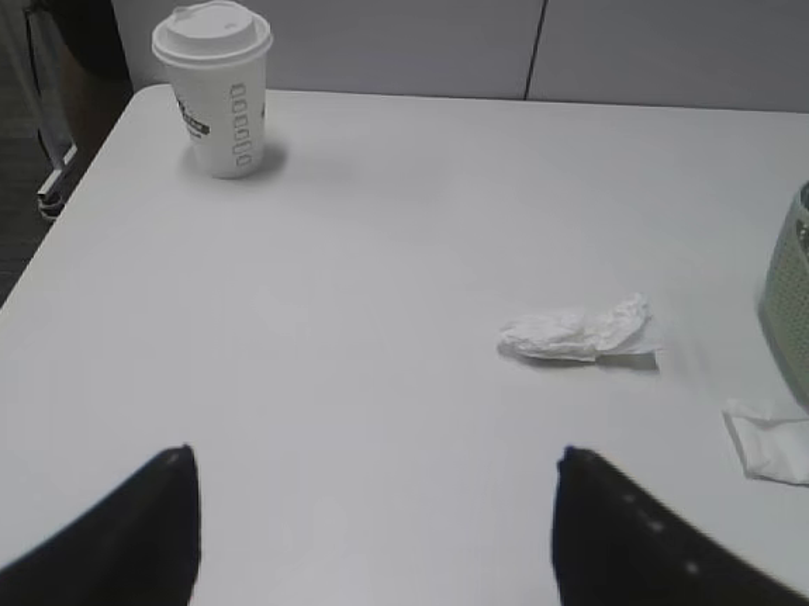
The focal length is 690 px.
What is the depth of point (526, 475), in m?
0.402
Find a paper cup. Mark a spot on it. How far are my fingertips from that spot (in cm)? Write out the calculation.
Where the fingertips would meet: at (375, 504), depth ≈ 12.0 cm
Paper cup: at (210, 45), depth ≈ 49.5 cm
Forward = object depth - fingertip depth = 49.5 - 12.0 = 37.5 cm
Right of the fingertips ≈ -11.1 cm
Down from the fingertips ≈ -22.6 cm
Distance = sqrt(forward^2 + right^2 + down^2) = sqrt(37.5^2 + (-11.1)^2 + (-22.6)^2) = 45.2 cm
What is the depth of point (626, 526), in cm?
9.1
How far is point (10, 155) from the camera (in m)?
1.759
